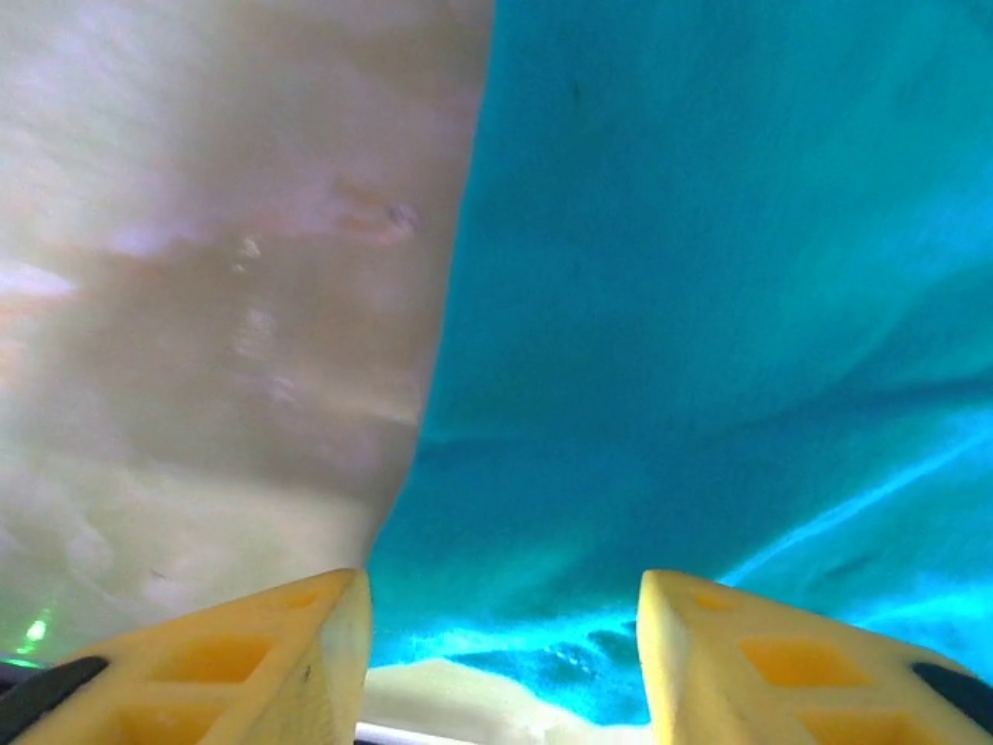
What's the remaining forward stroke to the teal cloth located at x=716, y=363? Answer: 2.2 centimeters in the pointing direction.
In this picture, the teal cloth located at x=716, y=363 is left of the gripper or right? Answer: The teal cloth located at x=716, y=363? right.
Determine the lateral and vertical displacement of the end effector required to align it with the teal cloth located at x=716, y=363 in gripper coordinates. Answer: It's 3.5 centimeters to the right and 2.4 centimeters up in the gripper's frame.
